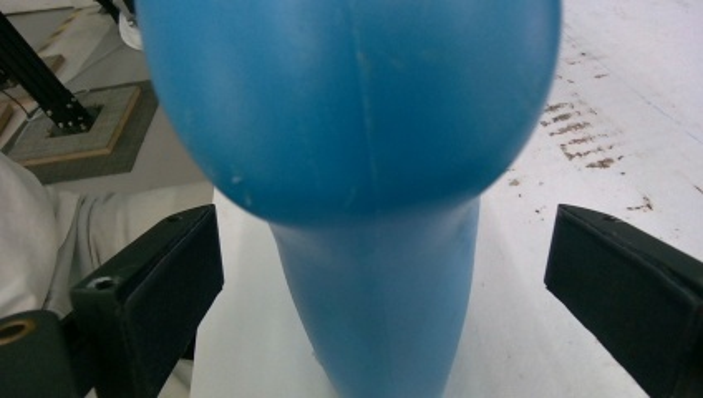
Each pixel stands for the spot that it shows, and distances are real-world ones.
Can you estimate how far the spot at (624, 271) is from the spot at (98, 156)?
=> The vector from the spot at (98, 156) to the spot at (624, 271) has a length of 1544mm.
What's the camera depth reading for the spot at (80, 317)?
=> The photo places the spot at (80, 317) at a depth of 58mm.
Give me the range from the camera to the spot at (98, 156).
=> From where the picture was taken, the spot at (98, 156) is about 1274mm away.
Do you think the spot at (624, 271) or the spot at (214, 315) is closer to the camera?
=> Out of the spot at (624, 271) and the spot at (214, 315), closest to the camera is the spot at (624, 271).
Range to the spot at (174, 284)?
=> Looking through the camera, the spot at (174, 284) is about 73mm away.
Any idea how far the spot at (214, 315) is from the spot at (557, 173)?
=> The 3D distance between the spot at (214, 315) and the spot at (557, 173) comes to 210mm.
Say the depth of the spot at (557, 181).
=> From the viewpoint of this photo, the spot at (557, 181) is 211mm away.
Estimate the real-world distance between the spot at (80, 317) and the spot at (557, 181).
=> The direct distance between the spot at (80, 317) and the spot at (557, 181) works out to 227mm.
